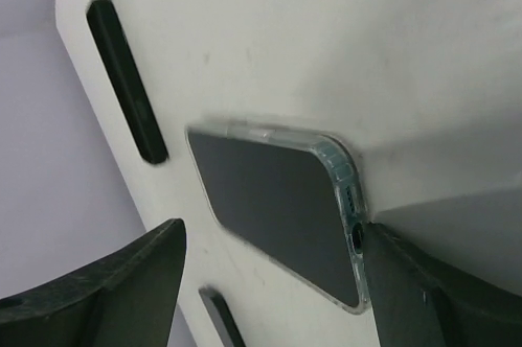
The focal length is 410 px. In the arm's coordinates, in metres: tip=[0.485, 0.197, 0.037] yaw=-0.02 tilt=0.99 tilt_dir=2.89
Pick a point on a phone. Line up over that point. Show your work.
Phone: at (281, 185)
Going straight down, the gripper lands at: (320, 208)
Error right in the picture ≈ -0.027 m
Error up in the picture ≈ -0.008 m (measured in the arm's xy plane; from this camera angle, the point appears above the landing spot)
Picture right, in the arm's axes = (cos(yaw), sin(yaw)) = (cos(-0.02), sin(-0.02)) = (1.000, -0.020)
Picture up, in the arm's axes = (-sin(yaw), cos(yaw)) = (0.020, 1.000)
Move = error right · picture right + error up · picture up = -0.027 · (1.000, -0.020) + (-0.008) · (0.020, 1.000) = (-0.027, -0.007) m
Target = tip + move = (0.485, 0.197) + (-0.027, -0.007) = (0.458, 0.190) m
Length of the move = √((-0.027)² + (-0.007)²) = 0.028 m
Lined up to begin with (within 0.02 m)? 0.028 ≥ 0.02, so no
